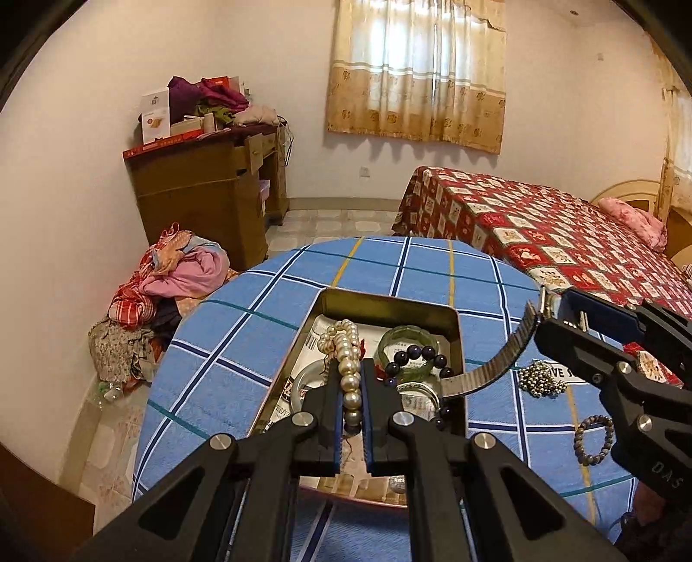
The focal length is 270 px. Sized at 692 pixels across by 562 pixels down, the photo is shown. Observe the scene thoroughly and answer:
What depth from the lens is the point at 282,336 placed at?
0.276 metres

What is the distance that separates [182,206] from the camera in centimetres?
98.2

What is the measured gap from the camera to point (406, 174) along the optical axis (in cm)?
205.6

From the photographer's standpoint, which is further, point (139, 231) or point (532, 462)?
point (139, 231)

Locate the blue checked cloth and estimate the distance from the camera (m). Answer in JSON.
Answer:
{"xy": [242, 337], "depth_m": 0.267}

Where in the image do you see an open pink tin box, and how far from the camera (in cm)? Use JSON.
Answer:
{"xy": [456, 347], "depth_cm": 23.6}

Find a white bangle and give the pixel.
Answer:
[303, 381]

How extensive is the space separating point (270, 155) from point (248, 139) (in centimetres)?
76.2

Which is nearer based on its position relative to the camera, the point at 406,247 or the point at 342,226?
the point at 406,247

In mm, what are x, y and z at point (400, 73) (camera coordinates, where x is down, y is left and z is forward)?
(-1687, -383, 1439)

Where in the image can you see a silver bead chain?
(539, 381)

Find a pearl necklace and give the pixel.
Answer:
(346, 350)

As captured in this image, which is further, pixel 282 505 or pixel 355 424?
pixel 355 424

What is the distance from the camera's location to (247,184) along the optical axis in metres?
1.074

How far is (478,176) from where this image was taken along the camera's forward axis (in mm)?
1174

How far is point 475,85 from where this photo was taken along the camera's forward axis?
4.730 feet

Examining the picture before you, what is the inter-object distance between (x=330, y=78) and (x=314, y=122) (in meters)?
0.397

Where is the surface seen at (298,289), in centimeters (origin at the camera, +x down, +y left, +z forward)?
(-1.1, 6.5, 33.8)

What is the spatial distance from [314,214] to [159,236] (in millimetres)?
1316

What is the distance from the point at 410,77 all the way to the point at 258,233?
162.9 centimetres

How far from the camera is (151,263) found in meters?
0.901

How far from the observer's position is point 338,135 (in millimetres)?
1828

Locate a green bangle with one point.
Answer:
[409, 344]
